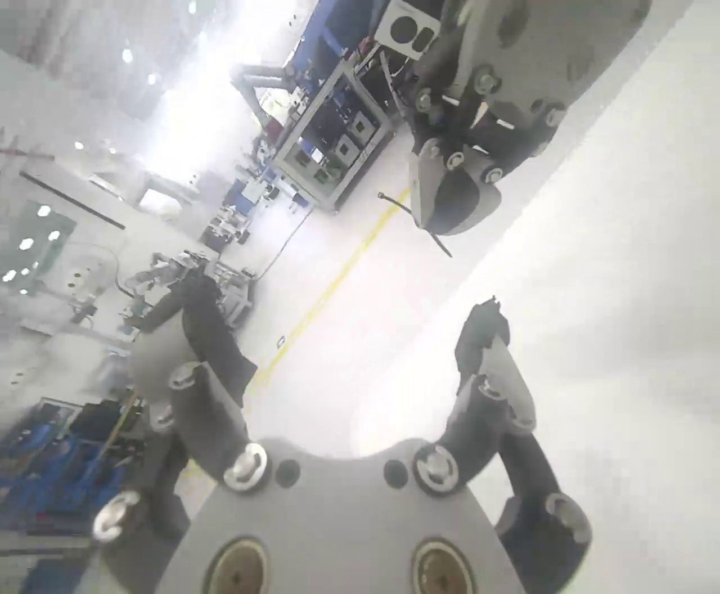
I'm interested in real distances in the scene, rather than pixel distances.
**Question:** Distance between pixel (x=508, y=145) and pixel (x=529, y=73) please
Reply in plain English.
**Answer:** Estimated: 3.5 centimeters.

**Question:** Distance between pixel (x=403, y=46) and pixel (x=329, y=229) please
Reply in plain English.
**Answer:** Estimated: 293.6 centimeters.

**Question:** Distance between pixel (x=597, y=315) and pixel (x=160, y=353) please
Reply in plain English.
**Answer:** Estimated: 37.7 centimeters.

**Question:** Is pixel (x=548, y=433) farther from the camera than pixel (x=529, y=73)?
**Answer:** yep

**Question:** How far away from the viewer does pixel (x=160, y=353) sit? Reply in plain English.
**Answer:** I'd say 7.7 centimeters.

**Question:** Guess how far pixel (x=597, y=315) is from the lens. Reply in plain English.
**Answer:** Pixel (x=597, y=315) sits about 26.8 centimeters away.

**Question:** Looking at this photo, what's the depth of pixel (x=508, y=145)? Reply in plain English.
**Answer:** Roughly 13.9 centimeters from the viewpoint.

